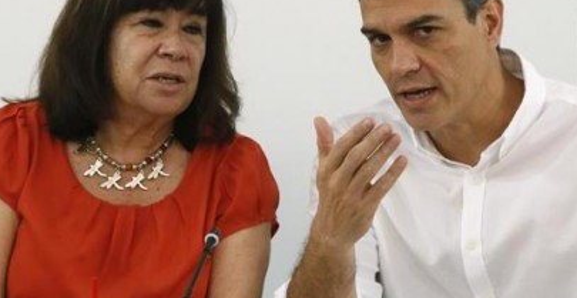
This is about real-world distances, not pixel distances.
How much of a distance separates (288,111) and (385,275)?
96 centimetres

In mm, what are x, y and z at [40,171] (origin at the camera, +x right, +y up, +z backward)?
(-413, -38, -4859)

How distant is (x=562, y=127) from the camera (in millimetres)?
4390

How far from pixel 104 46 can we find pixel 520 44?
2.67ft

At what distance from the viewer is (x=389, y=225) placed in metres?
4.49

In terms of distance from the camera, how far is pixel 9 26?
541 centimetres

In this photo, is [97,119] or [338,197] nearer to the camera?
[338,197]

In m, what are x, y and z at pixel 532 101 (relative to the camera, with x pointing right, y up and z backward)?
(0.37, 0.07, -4.40)

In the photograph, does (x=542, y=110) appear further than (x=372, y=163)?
Yes

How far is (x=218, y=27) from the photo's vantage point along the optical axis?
500cm

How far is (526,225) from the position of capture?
14.3 feet

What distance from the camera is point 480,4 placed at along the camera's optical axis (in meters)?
4.41

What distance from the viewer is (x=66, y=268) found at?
15.5ft

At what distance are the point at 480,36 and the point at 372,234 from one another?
1.17 feet

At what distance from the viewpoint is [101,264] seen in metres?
4.76

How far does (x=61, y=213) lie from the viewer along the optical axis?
481 centimetres

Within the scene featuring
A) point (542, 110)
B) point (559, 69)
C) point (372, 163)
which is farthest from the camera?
point (559, 69)

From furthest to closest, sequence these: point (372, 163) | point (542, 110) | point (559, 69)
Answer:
point (559, 69) → point (542, 110) → point (372, 163)

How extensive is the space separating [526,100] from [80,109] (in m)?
0.88

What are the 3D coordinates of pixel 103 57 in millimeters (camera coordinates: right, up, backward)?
(-315, 155, -4965)

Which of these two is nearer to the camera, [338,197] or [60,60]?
[338,197]

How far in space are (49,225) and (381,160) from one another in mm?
1151

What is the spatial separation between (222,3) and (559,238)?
933 millimetres
